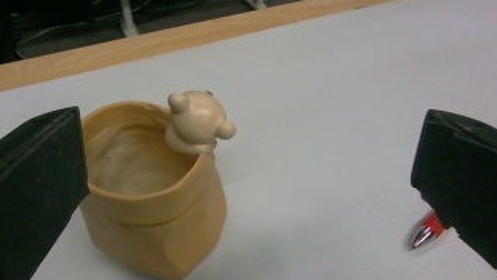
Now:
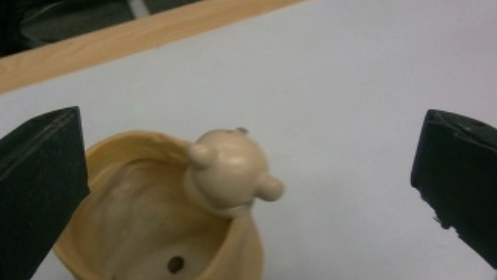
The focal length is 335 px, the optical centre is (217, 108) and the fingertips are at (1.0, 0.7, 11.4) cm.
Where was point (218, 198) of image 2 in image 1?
[188, 135]
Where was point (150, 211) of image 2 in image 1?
[137, 177]
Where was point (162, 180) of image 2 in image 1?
[149, 148]
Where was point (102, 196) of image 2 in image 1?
[100, 153]
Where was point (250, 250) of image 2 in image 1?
[213, 194]
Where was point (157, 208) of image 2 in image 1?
[143, 175]
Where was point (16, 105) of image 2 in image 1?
[24, 98]
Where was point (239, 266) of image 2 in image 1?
[204, 203]
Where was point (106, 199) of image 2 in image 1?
[104, 157]
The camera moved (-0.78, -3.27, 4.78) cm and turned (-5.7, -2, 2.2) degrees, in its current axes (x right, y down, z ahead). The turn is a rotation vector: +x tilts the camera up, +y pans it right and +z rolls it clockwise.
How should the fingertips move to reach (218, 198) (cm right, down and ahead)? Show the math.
In image 1: (188, 135)
Lens distortion: small
Without the rotation = (188, 135) rotated by (5.7, 2, -2.2) degrees = (200, 102)
Disparity in y = 102 - 198 = -96 px
Pixels from centre = 102 - 108 = -6 px
Depth = (focal length * move down - pixels from centre * move ahead) / disparity = (335 * (-3.27) - (-6) * 4.78) / (-96) = (-1095.45 - (-28.68)) / (-96) = -1066.77 / (-96) = 11.1 cm
Right of the camera = (x - centre x) * depth / focal length = (218 - 217) * 11.1 / 335 = 0.0 cm
Down from the camera = (y - centre y) * depth / focal length = (198 - 108) * 11.1 / 335 = 3.0 cm
Offset = (right, down, depth) - fingertips = (0.0, 3.0, 11.1) - (1.0, 0.7, 11.4) = (-1.0, 2.3, -0.3) cm
Would closing now pinch that exact spot? no
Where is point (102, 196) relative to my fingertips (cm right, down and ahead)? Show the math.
In image 1: (100, 153)
Lens distortion: small
Without the rotation = (100, 153) rotated by (5.7, 2, -2.2) degrees = (115, 123)
Disparity in y = 123 - 196 = -73 px
Pixels from centre = 123 - 108 = 15 px
Depth = (focal length * move down - pixels from centre * move ahead) / disparity = (335 * (-3.27) - 15 * 4.78) / (-73) = (-1095.45 - 71.7) / (-73) = -1167.15 / (-73) = 16.0 cm
Right of the camera = (x - centre x) * depth / focal length = (102 - 217) * 16.0 / 335 = -5.5 cm
Down from the camera = (y - centre y) * depth / focal length = (196 - 108) * 16.0 / 335 = 4.2 cm
Offset = (right, down, depth) - fingertips = (-5.5, 4.2, 16.0) - (1.0, 0.7, 11.4) = (-6.5, 3.5, 4.6) cm
Would closing now pinch that exact spot? no
